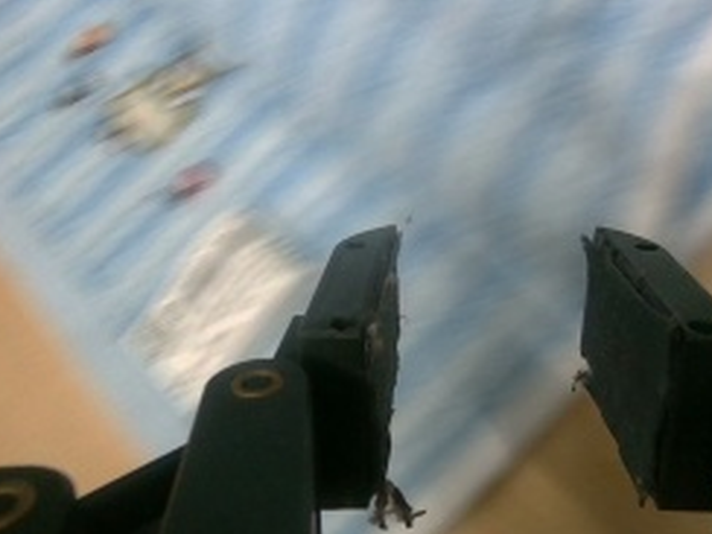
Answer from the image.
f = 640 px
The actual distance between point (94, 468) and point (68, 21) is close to 12.9 centimeters.
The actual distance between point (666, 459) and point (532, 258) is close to 7.1 centimeters.
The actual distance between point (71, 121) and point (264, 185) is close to 6.2 centimeters.
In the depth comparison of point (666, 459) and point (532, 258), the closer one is point (666, 459).
